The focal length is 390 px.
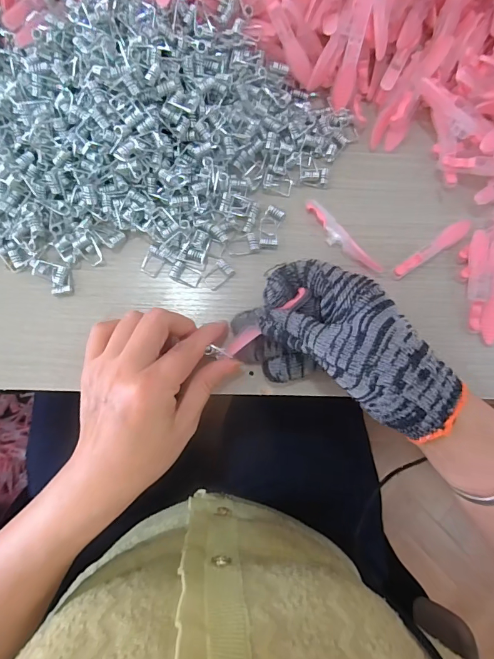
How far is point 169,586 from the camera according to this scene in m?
0.251

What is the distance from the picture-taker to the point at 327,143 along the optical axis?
31.6cm

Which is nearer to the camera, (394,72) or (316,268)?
(316,268)

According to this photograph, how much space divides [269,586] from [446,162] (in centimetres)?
32.9

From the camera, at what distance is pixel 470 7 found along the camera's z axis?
1.038ft

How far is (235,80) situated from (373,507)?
49.0cm

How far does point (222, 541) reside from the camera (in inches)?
12.38

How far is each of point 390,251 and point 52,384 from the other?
28.1cm

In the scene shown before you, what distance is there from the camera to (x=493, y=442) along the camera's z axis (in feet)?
0.761

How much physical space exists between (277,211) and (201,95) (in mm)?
100

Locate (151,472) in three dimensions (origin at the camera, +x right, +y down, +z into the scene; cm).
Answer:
(-6.2, 9.3, 25.5)

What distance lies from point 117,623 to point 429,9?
1.577ft

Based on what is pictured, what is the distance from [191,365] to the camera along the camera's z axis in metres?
0.256

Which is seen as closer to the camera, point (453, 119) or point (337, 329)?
point (337, 329)

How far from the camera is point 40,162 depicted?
28.2 cm

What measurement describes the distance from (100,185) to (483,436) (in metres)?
0.306

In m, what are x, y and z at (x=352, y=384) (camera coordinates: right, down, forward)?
(0.062, 0.032, 0.231)

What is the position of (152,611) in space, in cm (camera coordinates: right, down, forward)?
(-5.6, 16.6, 23.1)

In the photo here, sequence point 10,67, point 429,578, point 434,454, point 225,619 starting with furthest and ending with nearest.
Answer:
point 429,578 > point 10,67 > point 434,454 > point 225,619

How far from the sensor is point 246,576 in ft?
0.853

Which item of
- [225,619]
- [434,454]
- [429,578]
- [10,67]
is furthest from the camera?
[429,578]

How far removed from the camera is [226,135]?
0.294m

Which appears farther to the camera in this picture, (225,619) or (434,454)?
(434,454)
